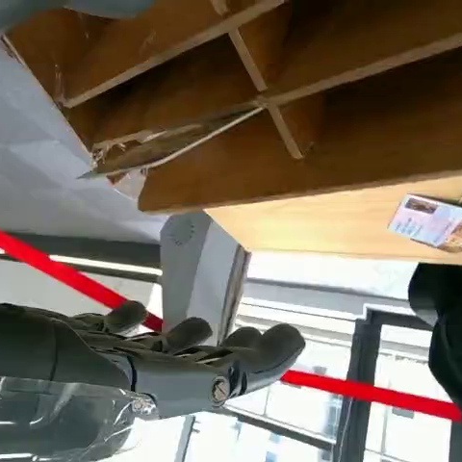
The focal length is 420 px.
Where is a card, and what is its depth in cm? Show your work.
Position in the image: (427, 218)
Edges: (397, 211), (454, 228)
Apparent size = √((454 − 397)² + (228 − 211)²) = 59 px
Physical size ≈ 5.7 cm
Depth = focal length × physical size ÷ apparent size = 420 × 5.7 ÷ 59 = 40.6 cm
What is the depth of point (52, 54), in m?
0.199
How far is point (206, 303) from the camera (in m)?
1.361
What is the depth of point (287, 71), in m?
0.135
